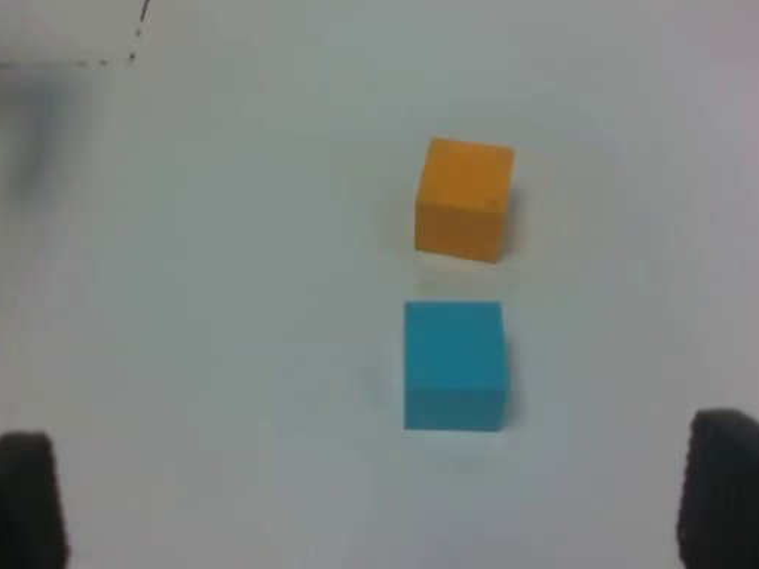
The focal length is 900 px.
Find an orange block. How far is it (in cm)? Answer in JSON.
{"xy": [464, 196], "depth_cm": 41.3}
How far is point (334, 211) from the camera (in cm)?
46.2
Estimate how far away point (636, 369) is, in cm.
39.8
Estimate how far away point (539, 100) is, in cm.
50.4
